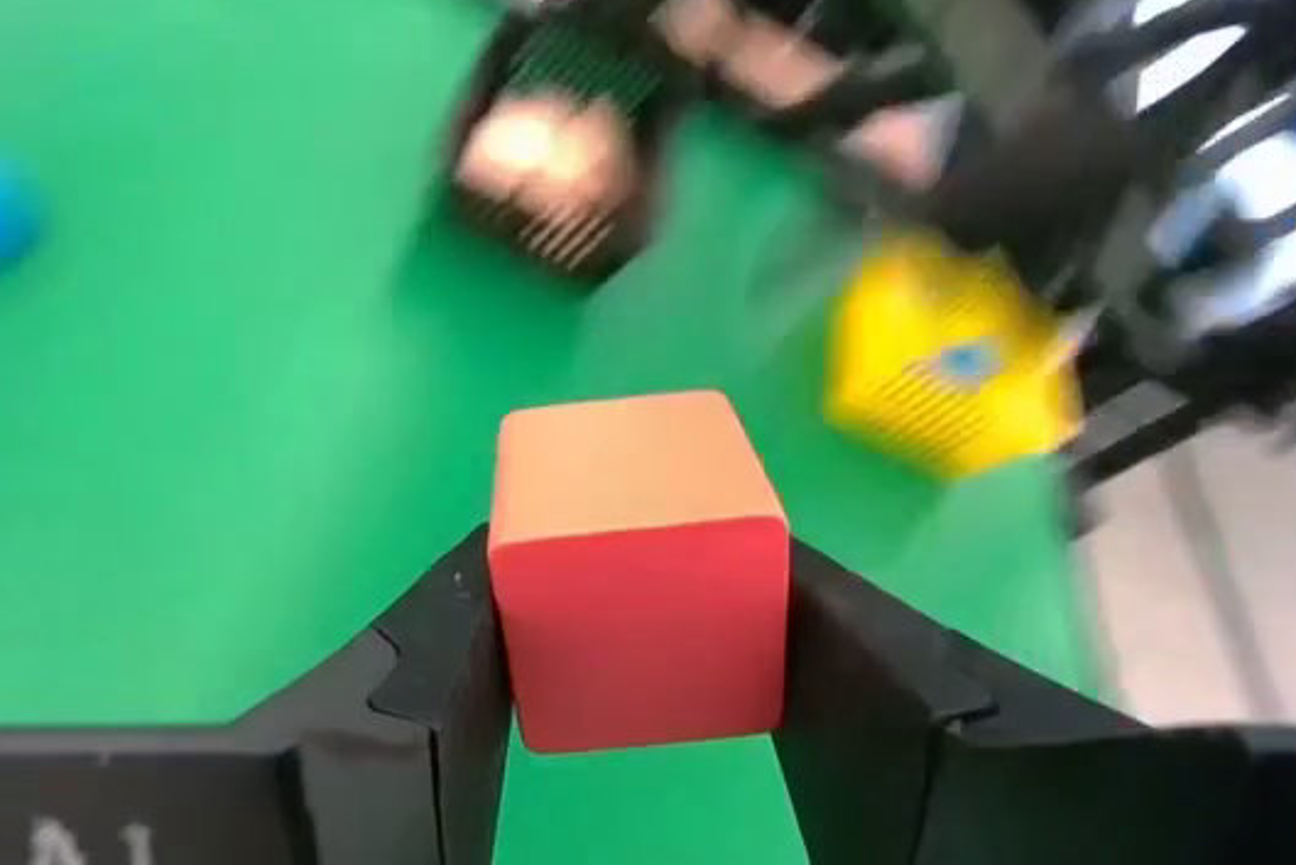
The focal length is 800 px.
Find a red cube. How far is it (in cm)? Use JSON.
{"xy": [638, 567], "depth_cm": 8.1}
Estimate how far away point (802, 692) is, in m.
0.084
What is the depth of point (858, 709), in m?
0.071
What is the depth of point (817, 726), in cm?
8.0
